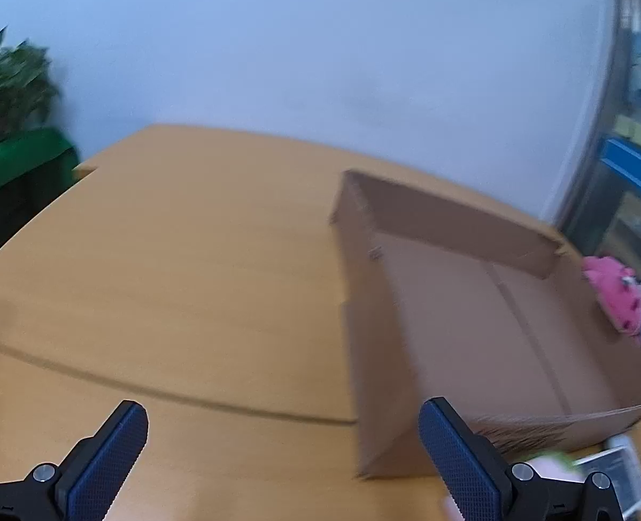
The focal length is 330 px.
**Question:** Estimate the distance between the camera and the surface at column 208, row 289. Give it in mm. Reply in plain English.
**Answer:** Roughly 290 mm from the viewpoint.

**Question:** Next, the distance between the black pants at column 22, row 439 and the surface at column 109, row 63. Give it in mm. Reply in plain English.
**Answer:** I don't see any black pants in this image.

**Question:** At which pixel can you see the white wall, and how far away, in mm?
**Answer:** column 281, row 41, 755 mm

